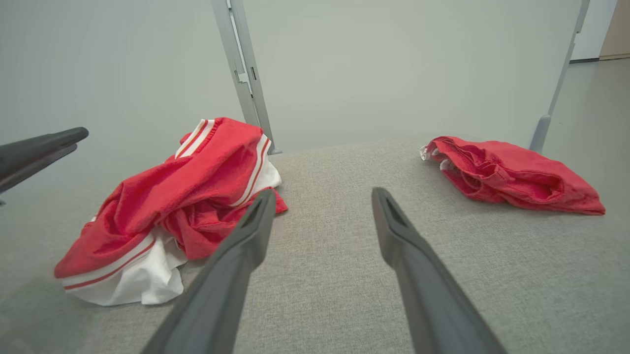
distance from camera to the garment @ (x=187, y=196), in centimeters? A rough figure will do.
Approximately 23 centimeters
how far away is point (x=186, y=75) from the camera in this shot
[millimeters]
Approximately 692 millimeters
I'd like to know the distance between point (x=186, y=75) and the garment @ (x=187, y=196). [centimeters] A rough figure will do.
Approximately 61 centimeters
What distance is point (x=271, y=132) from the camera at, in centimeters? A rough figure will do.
Approximately 80 centimeters
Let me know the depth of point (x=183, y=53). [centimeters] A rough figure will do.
Approximately 66 centimeters
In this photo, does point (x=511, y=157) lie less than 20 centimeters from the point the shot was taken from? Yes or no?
No
